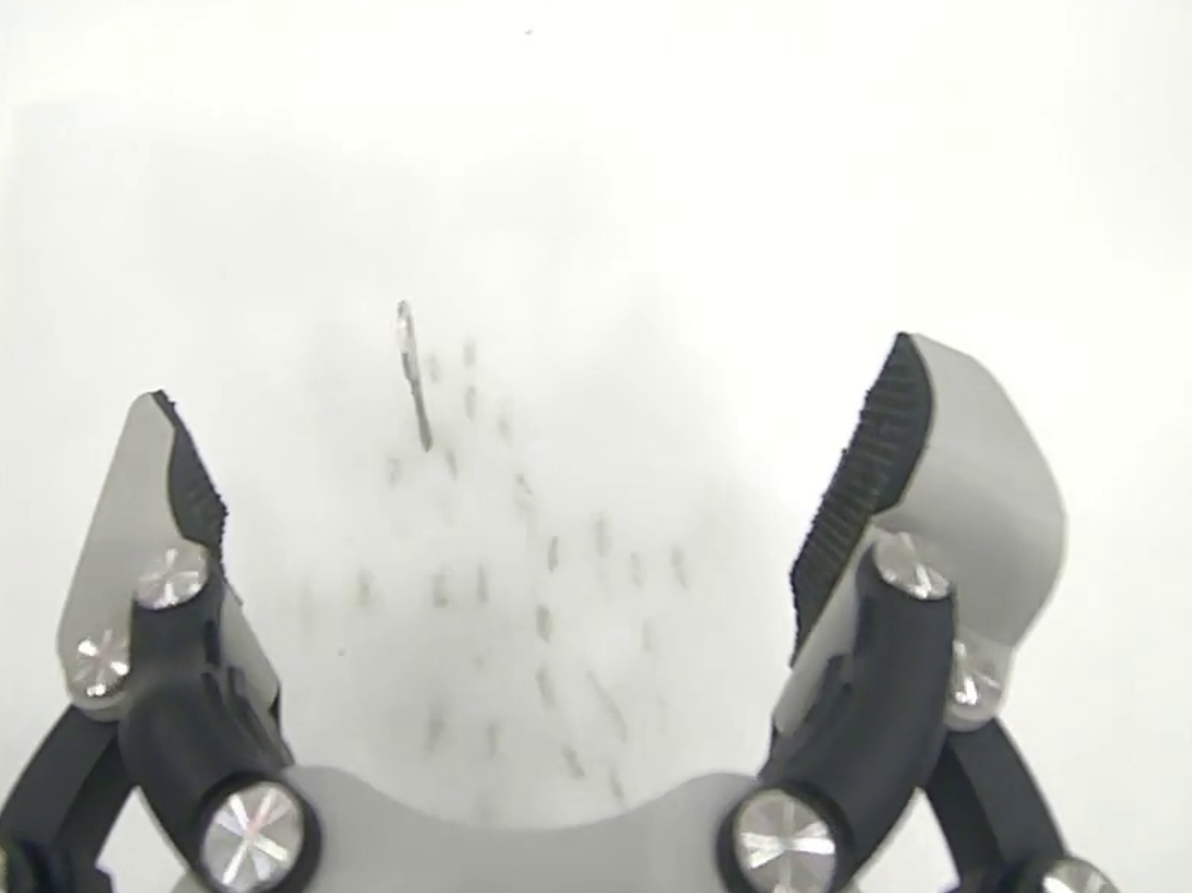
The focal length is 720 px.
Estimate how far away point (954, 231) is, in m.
0.20
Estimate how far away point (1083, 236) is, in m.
0.20
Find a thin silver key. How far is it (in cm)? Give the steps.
Pixel: (415, 377)
Endpoints: (401, 300), (425, 449)
Apparent size = sqrt((425 - 401)**2 + (449 - 300)**2) = 151 px
True size ~ 3.8 cm
Distance = focal length * true size / apparent size = 720 * 3.8 / 151 = 18.1 cm
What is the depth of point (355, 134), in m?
0.20
